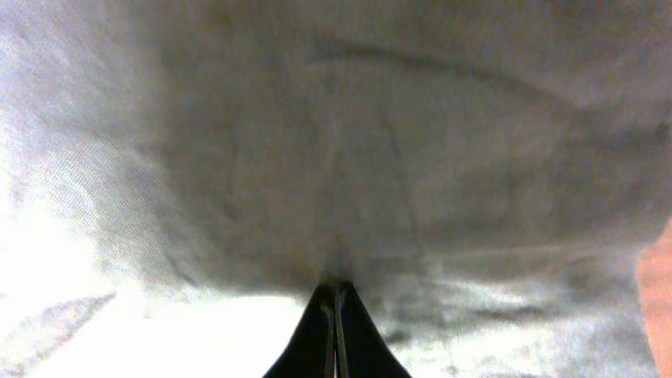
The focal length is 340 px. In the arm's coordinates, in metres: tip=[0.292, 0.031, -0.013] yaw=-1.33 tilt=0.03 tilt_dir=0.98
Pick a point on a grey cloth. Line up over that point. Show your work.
Grey cloth: at (410, 147)
Spot straight below the gripper: (332, 304)
Error right in the picture ≈ 0.018 m
Error up in the picture ≈ 0.047 m
Picture right, in the arm's axes = (cos(yaw), sin(yaw)) = (cos(-1.33), sin(-1.33)) = (0.238, -0.971)
Picture up, in the arm's axes = (-sin(yaw), cos(yaw)) = (0.971, 0.238)
Move = error right · picture right + error up · picture up = 0.018 · (0.238, -0.971) + 0.047 · (0.971, 0.238) = (0.050, -0.006) m
Goal = tip + move = (0.292, 0.031) + (0.050, -0.006) = (0.342, 0.025) m
Length of the move = √(0.050² + (-0.006)²) = 0.050 m
Lined up already (within 0.02 m)? 0.050 ≥ 0.02, so no
